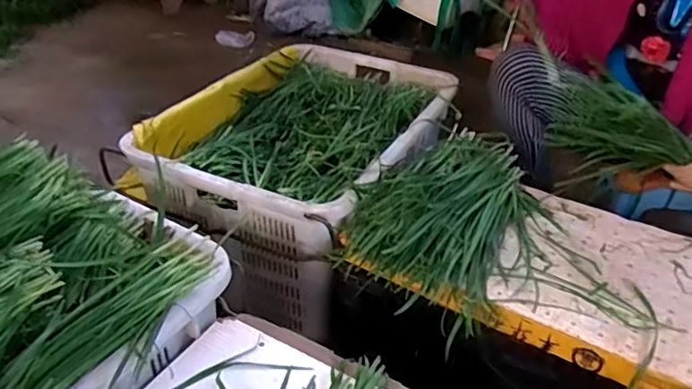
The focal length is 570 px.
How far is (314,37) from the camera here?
7.722 feet

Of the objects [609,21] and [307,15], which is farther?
[307,15]

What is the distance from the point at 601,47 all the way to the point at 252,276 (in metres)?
0.820

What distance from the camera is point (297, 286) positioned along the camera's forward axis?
990 millimetres

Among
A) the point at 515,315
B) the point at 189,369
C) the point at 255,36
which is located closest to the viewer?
the point at 189,369

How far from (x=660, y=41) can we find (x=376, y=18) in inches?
53.40

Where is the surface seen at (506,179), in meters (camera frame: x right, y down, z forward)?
(0.269, -0.025, 0.952)

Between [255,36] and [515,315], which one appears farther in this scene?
[255,36]

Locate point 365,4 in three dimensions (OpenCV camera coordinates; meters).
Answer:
(0.078, -0.766, 2.282)

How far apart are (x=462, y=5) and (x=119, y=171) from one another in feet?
4.563

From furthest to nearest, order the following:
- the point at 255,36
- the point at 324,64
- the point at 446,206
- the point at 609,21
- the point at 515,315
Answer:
the point at 255,36
the point at 324,64
the point at 609,21
the point at 446,206
the point at 515,315

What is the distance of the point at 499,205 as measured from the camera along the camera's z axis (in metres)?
0.913

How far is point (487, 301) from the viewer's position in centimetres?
77.7

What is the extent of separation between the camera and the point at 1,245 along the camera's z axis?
686mm

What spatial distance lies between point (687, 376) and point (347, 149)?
65.9cm

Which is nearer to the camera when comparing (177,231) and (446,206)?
(177,231)

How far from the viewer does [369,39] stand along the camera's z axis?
2307 mm

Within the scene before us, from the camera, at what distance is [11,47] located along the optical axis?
2.173m

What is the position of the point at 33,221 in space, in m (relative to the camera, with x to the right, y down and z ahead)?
(-0.398, 0.035, 0.723)

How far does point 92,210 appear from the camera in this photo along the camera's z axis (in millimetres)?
793

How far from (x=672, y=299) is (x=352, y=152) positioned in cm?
58.6

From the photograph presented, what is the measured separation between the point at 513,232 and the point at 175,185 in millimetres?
564

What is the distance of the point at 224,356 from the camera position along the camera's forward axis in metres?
0.705
